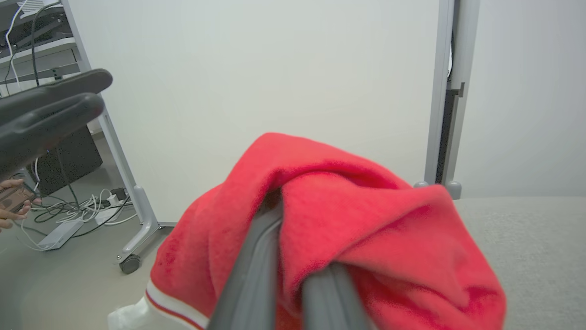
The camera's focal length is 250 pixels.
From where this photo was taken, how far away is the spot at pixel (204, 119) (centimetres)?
About 73.4 centimetres.
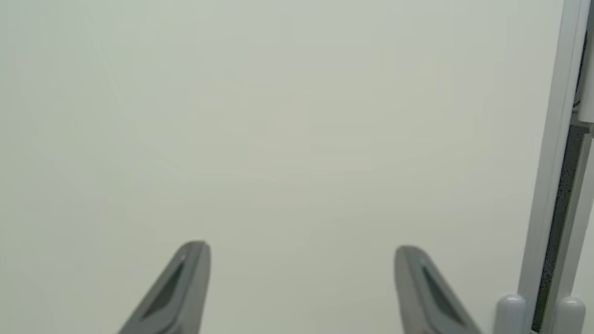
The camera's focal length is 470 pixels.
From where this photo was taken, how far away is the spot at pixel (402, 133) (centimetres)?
About 62.3 centimetres.
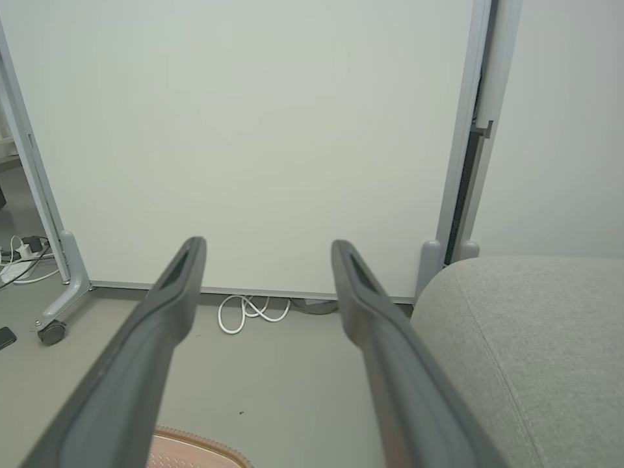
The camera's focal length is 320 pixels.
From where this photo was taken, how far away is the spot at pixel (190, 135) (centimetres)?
About 68.7 centimetres.
